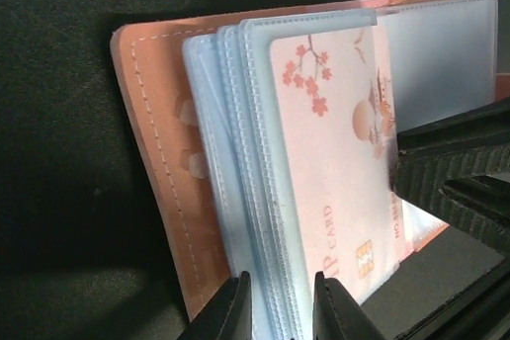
Up/down (gripper camera) from the tool axis to the holder at [152, 150]:
up
Aim at the card at [331, 180] image vertical direction:
up
the holder at [152, 150] lateral side relative to the gripper:
left
the card at [331, 180] left-right relation to gripper:
right
forward end effector travel left to the holder at [152, 150] (centimeters):
0.6
